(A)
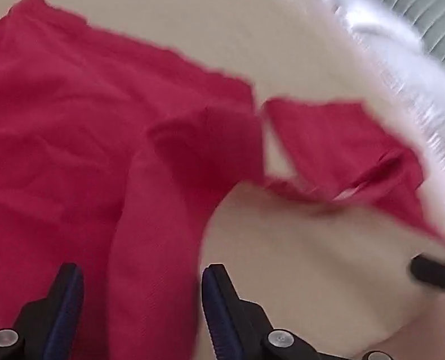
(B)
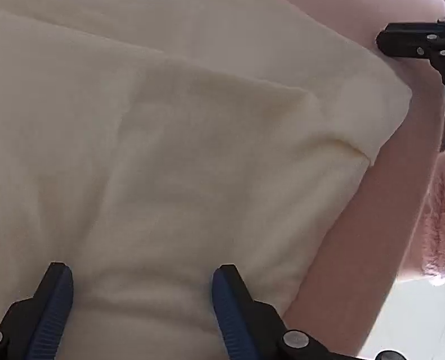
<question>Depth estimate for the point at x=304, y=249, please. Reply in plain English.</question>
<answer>The camera is 13.3 cm from the point at x=304, y=249.</answer>
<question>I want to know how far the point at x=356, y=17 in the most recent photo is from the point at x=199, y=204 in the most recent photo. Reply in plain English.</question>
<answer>Looks like 21.1 cm.</answer>
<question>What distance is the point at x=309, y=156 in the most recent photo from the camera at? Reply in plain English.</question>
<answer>15.0 cm from the camera.</answer>
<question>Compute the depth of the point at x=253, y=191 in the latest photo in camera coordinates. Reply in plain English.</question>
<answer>Looks like 13.9 cm.</answer>
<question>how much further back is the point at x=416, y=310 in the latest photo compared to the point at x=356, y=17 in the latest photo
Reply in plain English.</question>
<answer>The point at x=416, y=310 in the latest photo sits 60.2 cm further back.</answer>
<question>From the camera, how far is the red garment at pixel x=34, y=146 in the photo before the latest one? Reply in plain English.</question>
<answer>14.1 cm or so.</answer>
